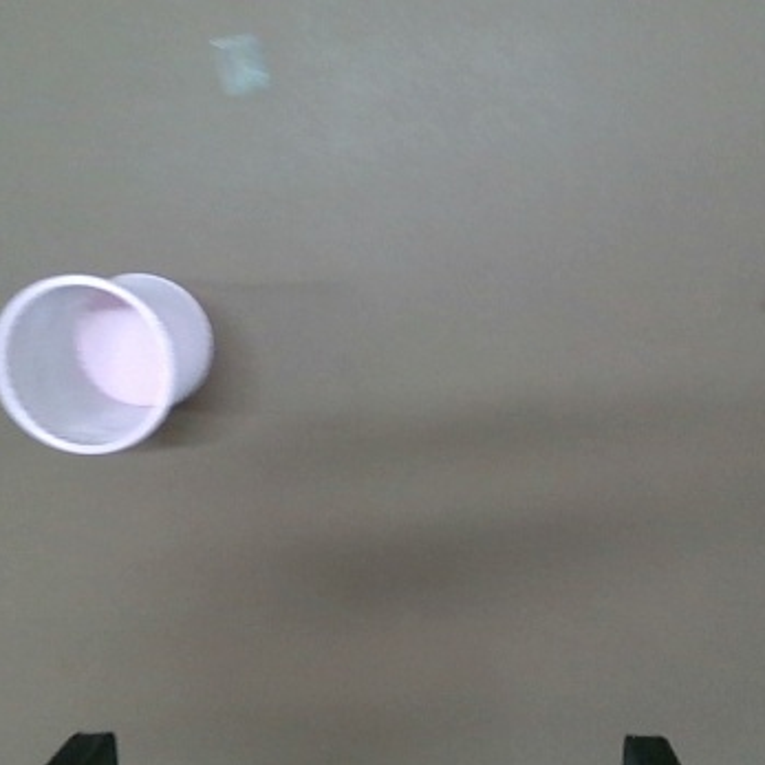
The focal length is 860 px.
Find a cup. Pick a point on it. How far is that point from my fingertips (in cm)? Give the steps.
Where the fingertips would meet: at (374, 753), depth ≈ 16.4 cm
Cup: at (95, 356), depth ≈ 49.9 cm
Forward = object depth - fingertip depth = 49.9 - 16.4 = 33.5 cm
Right of the fingertips ≈ -18.4 cm
Down from the fingertips ≈ -10.6 cm
Straight-line distance = √(forward² + right² + down²) = √(33.5² + (-18.4)² + (-10.6)²) = 39.7 cm
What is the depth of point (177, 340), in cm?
44.9
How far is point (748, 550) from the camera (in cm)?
54.5
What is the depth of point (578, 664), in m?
0.565
